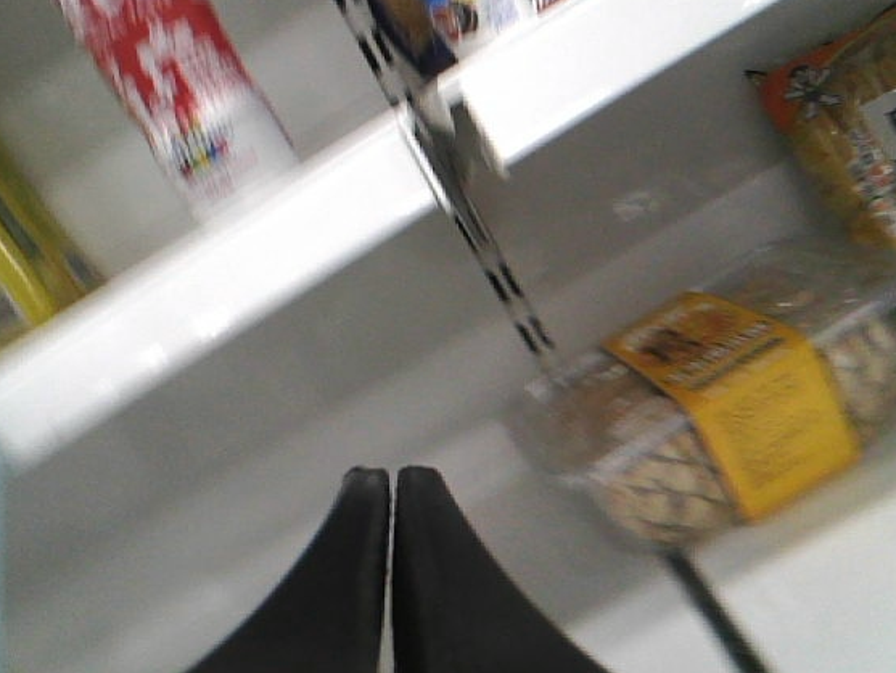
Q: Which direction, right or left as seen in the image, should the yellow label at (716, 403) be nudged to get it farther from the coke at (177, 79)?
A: Right.
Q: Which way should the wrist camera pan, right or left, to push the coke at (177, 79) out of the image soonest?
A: Right.
